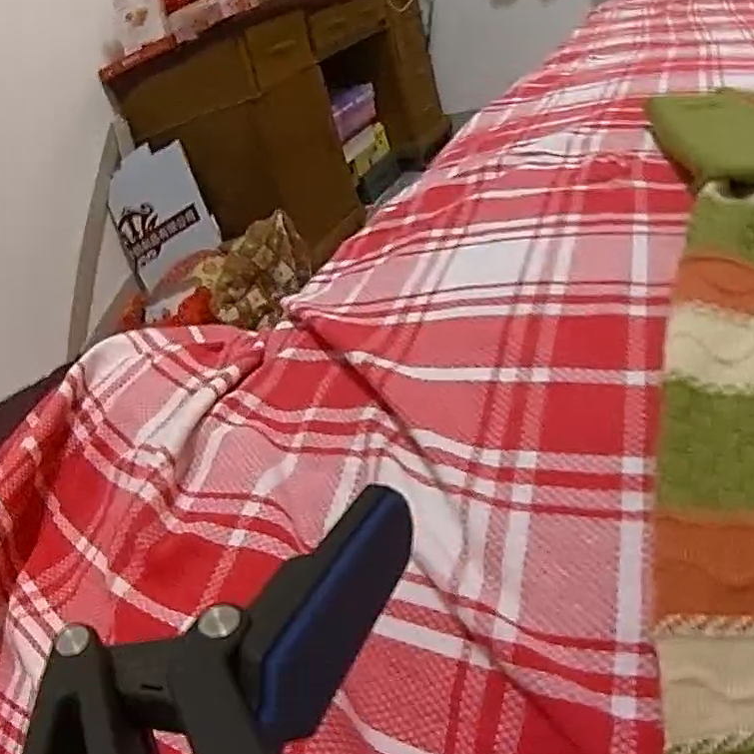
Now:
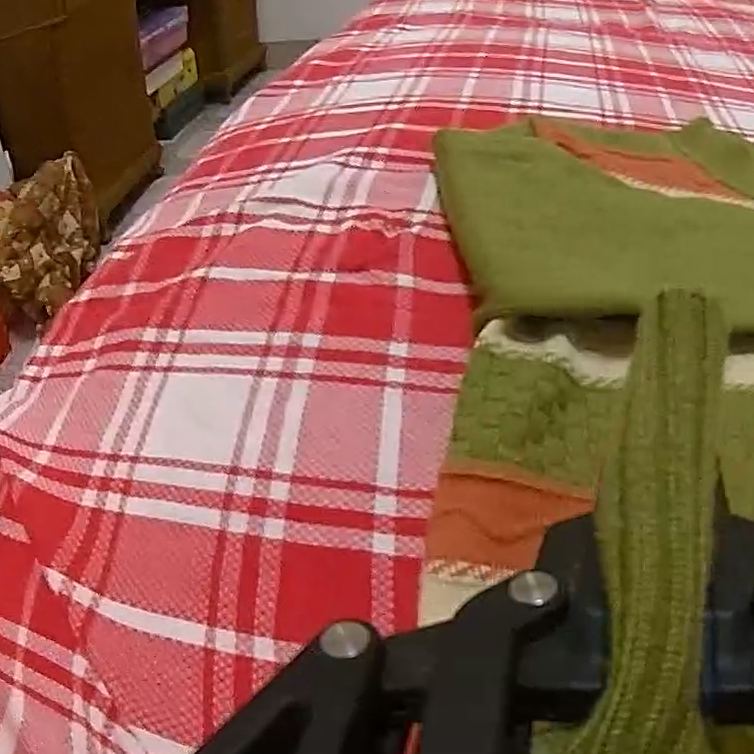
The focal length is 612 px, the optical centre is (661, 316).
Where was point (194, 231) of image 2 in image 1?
[461, 180]
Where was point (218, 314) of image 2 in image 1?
[494, 214]
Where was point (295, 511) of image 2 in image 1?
[569, 299]
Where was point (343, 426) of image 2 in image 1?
[603, 255]
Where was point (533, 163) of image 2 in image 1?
[726, 108]
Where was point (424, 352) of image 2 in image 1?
[660, 216]
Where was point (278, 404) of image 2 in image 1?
[552, 249]
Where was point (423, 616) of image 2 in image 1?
[669, 333]
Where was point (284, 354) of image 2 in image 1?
[553, 226]
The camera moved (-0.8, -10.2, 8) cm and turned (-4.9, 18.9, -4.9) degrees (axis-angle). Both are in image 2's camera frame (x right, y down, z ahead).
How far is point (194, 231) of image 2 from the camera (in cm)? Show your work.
In image 1: (461, 180)
Lens distortion: too large to triangulate
Depth ≈ 25.6 cm
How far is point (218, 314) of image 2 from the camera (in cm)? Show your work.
In image 1: (494, 214)
Lens distortion: too large to triangulate
Depth ≈ 21.7 cm
